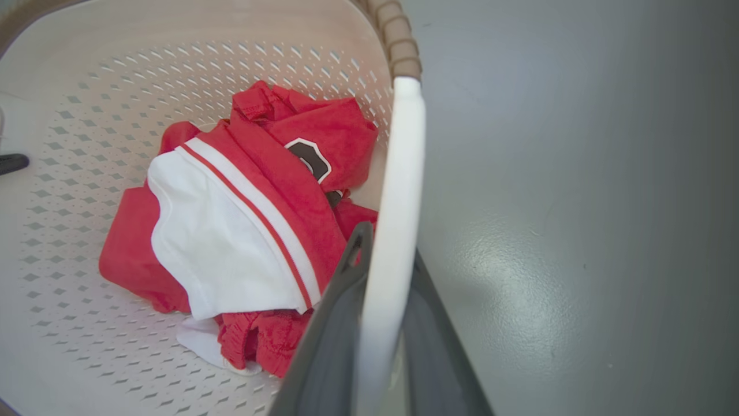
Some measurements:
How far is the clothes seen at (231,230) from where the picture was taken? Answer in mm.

179 millimetres

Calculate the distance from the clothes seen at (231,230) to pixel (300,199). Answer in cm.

4.7 centimetres

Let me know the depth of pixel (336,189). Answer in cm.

20.4 centimetres

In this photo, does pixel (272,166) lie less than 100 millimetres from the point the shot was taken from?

No

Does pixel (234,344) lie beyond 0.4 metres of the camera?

No

